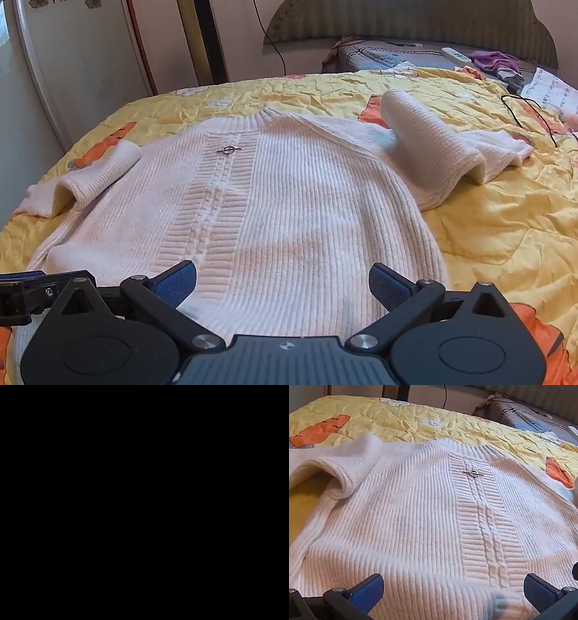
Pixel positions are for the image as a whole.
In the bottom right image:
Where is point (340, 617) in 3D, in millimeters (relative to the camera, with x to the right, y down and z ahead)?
(-38, 44, 72)

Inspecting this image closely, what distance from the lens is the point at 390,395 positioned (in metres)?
0.910

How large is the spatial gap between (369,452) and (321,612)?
10.53 inches

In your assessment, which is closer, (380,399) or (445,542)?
(445,542)

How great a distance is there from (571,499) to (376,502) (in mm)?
395

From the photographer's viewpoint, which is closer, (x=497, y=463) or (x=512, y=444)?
(x=497, y=463)

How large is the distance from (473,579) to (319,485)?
24.8 cm

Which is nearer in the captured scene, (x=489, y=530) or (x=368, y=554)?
(x=368, y=554)

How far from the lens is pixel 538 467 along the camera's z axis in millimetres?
494

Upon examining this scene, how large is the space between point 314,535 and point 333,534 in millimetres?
27

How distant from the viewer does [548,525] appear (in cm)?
31.3

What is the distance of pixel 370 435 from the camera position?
345mm

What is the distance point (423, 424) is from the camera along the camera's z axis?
52.0 cm

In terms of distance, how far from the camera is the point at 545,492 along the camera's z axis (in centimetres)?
38.2

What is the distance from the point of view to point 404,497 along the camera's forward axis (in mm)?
293

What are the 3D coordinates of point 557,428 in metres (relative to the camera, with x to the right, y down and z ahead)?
(0.683, -0.439, 1.034)

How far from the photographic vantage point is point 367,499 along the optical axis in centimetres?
28.0
